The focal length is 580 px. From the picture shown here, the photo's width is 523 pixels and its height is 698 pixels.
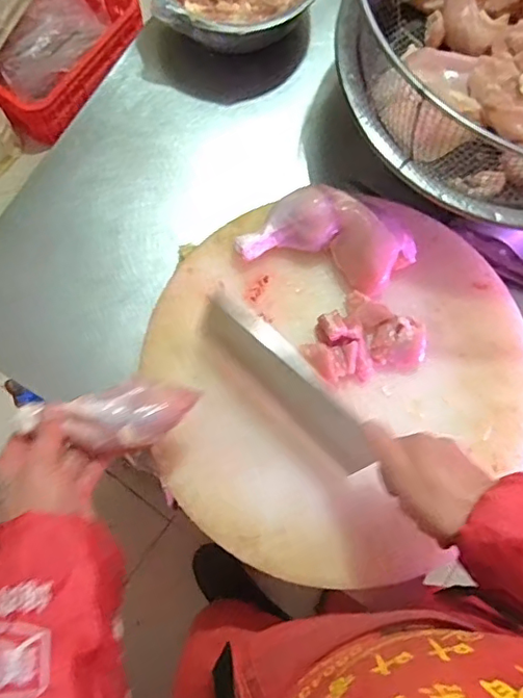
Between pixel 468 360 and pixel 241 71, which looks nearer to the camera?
pixel 468 360

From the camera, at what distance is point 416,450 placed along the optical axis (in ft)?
1.575

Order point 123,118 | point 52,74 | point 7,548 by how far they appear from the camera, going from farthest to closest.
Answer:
1. point 52,74
2. point 123,118
3. point 7,548

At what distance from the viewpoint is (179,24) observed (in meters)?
0.635

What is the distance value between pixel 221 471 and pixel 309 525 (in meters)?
0.102

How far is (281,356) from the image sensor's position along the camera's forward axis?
1.717 feet

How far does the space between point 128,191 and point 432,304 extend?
0.352m

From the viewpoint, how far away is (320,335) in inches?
24.03

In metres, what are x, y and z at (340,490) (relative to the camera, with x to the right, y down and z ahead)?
(0.079, 0.143, 0.589)

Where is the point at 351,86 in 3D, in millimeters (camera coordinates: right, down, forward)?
(90, -261, 580)

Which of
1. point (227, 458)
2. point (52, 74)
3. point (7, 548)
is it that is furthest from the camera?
point (52, 74)

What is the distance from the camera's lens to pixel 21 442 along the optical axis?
1.515 ft

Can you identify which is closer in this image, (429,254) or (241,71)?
(429,254)

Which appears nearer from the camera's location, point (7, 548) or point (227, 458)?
point (7, 548)

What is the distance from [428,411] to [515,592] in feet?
0.728

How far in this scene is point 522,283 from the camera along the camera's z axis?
64.3 cm

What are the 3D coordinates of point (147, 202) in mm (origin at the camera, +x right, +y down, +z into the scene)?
(-126, -162, 631)

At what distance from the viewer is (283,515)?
22.70 inches

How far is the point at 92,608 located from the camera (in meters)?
0.377

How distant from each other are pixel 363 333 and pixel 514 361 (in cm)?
15.8

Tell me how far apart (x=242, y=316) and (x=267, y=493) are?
0.182 meters

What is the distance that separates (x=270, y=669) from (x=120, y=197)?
1.605 feet

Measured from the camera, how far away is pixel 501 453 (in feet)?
1.954
